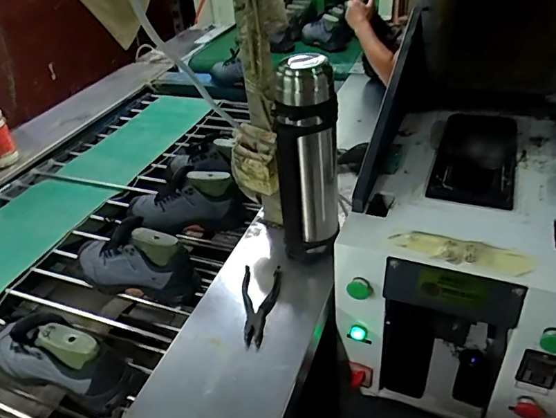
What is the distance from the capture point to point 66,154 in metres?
1.64

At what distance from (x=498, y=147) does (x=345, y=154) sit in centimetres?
38.9

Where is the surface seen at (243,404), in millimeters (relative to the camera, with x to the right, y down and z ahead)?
(-54, 309, 712)

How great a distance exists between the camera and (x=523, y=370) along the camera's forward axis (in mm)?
772

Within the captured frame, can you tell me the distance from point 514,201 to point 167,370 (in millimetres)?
692

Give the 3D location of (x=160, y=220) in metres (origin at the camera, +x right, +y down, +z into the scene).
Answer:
(-0.301, 0.029, 1.151)

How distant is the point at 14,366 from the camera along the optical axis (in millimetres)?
813

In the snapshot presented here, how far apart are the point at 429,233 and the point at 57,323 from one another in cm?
65.6

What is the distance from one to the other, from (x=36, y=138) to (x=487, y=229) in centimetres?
156.0

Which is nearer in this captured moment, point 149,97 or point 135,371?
point 135,371

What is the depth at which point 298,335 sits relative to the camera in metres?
0.83

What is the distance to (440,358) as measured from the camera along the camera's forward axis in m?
1.05

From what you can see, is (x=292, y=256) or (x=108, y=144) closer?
(x=292, y=256)

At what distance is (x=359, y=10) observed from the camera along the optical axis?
1.66 meters

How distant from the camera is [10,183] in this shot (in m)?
1.46

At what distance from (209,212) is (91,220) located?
36.3 centimetres

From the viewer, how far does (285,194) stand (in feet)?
2.88

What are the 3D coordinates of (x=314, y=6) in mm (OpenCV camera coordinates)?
(206, -1145, 2553)

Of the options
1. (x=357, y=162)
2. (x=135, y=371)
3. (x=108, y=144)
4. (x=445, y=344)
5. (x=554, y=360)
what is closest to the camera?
(x=554, y=360)

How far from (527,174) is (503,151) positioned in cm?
18.7

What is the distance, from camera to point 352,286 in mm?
795

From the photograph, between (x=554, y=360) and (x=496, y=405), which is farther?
(x=496, y=405)

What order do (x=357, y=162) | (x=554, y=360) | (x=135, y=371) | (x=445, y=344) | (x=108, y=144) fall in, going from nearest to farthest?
(x=554, y=360) → (x=135, y=371) → (x=445, y=344) → (x=357, y=162) → (x=108, y=144)
